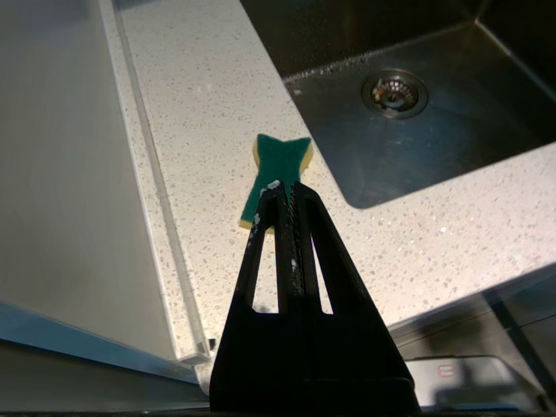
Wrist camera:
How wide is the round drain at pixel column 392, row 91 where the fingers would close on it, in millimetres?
118 mm
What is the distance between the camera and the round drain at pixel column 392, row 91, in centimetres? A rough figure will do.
70 cm
